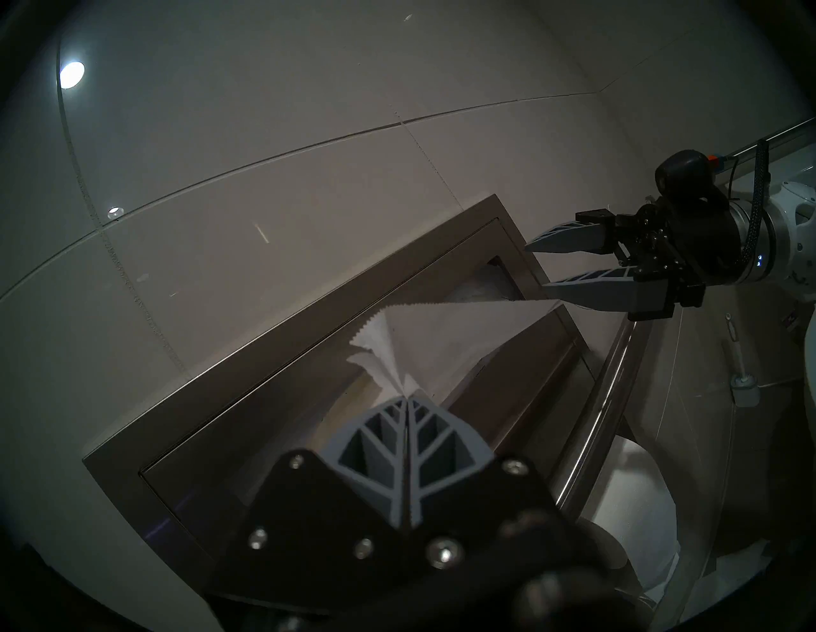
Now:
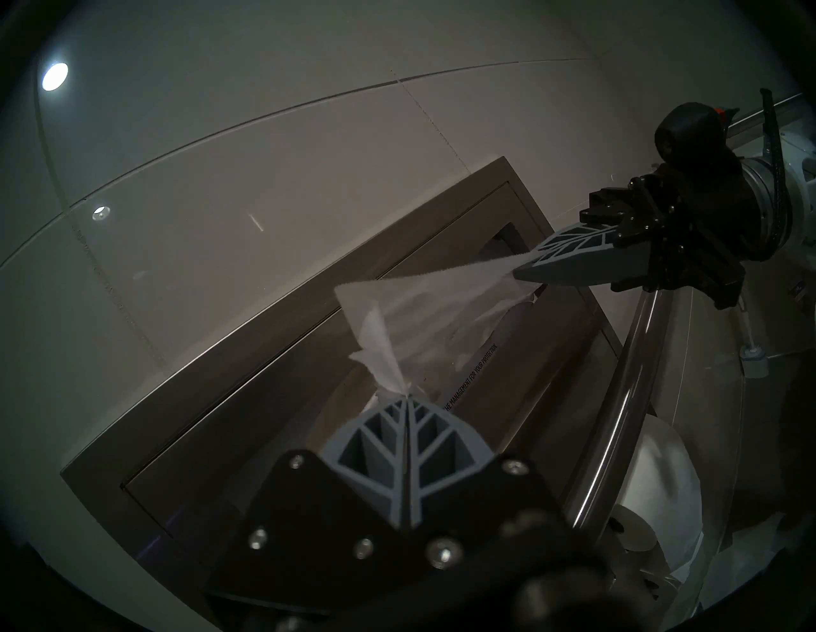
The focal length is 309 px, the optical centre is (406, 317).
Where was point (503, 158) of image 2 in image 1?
[494, 196]
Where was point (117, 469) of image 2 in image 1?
[137, 458]
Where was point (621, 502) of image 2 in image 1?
[592, 519]
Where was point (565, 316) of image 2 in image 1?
[546, 342]
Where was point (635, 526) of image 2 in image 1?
[606, 543]
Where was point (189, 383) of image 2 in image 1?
[206, 387]
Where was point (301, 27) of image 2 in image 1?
[315, 67]
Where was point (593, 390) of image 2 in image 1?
[571, 412]
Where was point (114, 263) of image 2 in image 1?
[144, 280]
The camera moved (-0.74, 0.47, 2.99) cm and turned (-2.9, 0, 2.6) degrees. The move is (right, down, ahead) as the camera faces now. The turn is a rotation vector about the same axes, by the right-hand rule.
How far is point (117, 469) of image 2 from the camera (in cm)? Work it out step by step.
Same point in image 1: (137, 458)
Lens distortion: too large to triangulate
Depth by eye ≈ 12.1 cm
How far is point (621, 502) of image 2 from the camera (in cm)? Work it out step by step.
Same point in image 1: (592, 519)
Lens distortion: too large to triangulate
Depth by eye ≈ 25.9 cm
